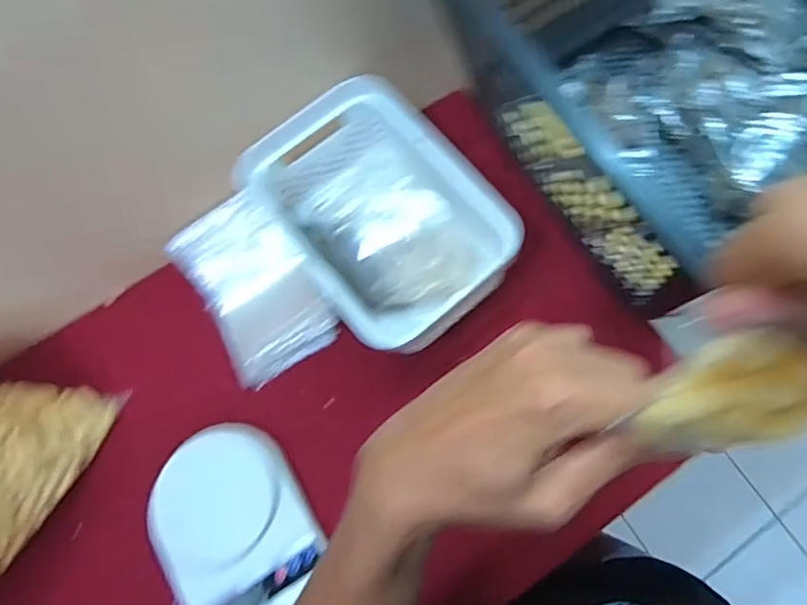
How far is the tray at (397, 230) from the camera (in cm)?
54.6
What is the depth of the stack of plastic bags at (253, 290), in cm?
57.6
